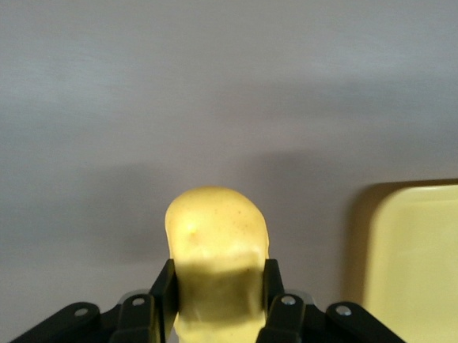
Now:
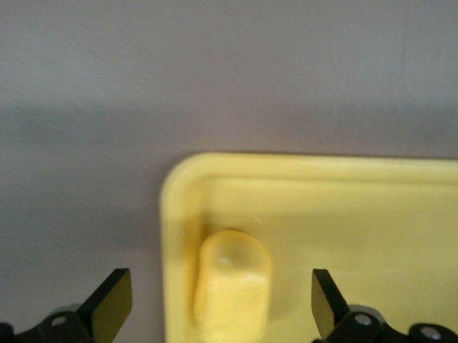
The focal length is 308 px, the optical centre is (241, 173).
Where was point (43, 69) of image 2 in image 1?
[263, 132]
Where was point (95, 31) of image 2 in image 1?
[309, 100]
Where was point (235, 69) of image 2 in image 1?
[415, 124]
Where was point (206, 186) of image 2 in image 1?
[388, 215]
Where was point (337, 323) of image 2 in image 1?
on the gripper
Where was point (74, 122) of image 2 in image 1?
[285, 174]
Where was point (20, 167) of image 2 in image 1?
hidden
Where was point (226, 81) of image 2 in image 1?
[408, 133]
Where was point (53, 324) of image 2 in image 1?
on the gripper
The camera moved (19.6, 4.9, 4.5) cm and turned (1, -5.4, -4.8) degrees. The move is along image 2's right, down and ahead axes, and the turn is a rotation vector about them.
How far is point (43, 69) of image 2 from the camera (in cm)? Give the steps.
Match in image 1: (263, 132)
Lens distortion: small
Corrected for the turn = (263, 132) rotated by (-1, 5.4, 4.8) degrees = (296, 140)
Disparity in x = 296 − 43 = 253 px
Pixels from centre = 296 − 241 = 55 px
Depth = (focal length × move right − pixels from centre × move ahead) / disparity = (308 × 19.6 − 55 × 4.5) / 253 = (6036.8 − 247.5) / 253 = 5789.3 / 253 = 22.9 cm
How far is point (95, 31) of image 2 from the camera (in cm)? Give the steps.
Match in image 1: (309, 100)
Lens distortion: small
Corrected for the turn = (309, 100) rotated by (-1, 5.4, 4.8) degrees = (346, 111)
Disparity in x = 346 − 95 = 251 px
Pixels from centre = 346 − 241 = 105 px
Depth = (focal length × move right − pixels from centre × move ahead) / disparity = (308 × 19.6 − 105 × 4.5) / 251 = (6036.8 − 472.5) / 251 = 5564.3 / 251 = 22.2 cm
